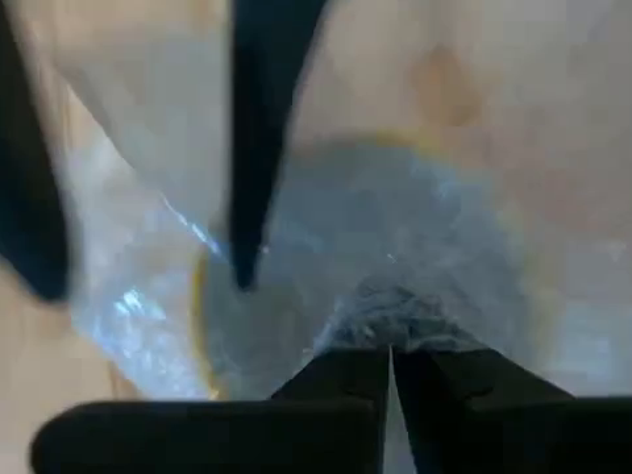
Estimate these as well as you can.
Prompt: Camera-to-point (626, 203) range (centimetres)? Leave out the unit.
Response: 19.2

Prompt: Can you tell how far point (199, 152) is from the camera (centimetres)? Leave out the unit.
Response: 22.0

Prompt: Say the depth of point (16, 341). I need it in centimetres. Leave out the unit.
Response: 21.0

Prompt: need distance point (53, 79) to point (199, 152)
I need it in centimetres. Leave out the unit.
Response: 8.9

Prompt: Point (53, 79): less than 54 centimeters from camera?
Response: yes

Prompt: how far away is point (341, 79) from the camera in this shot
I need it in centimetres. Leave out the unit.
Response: 22.0

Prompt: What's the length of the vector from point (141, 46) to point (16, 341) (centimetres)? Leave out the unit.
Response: 15.8

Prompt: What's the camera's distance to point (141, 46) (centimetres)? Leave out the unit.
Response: 23.3

